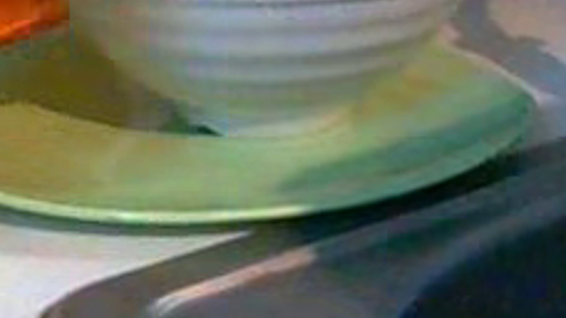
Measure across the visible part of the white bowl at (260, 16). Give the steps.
True span ≈ 12.1 cm
Edges: (73, 16), (450, 16)
Span in the image = 450 - 73 = 377 px
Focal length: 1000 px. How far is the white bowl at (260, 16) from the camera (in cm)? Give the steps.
Depth = focal length · true span / span in the image = 1000 · 12.1 / 377 = 32.1 cm
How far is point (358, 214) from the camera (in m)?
0.307
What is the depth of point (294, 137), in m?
0.348
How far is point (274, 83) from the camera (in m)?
0.318
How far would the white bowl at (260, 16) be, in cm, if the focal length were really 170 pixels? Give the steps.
Depth = focal length · true span / span in the image = 170 · 12.1 / 377 = 5.5 cm
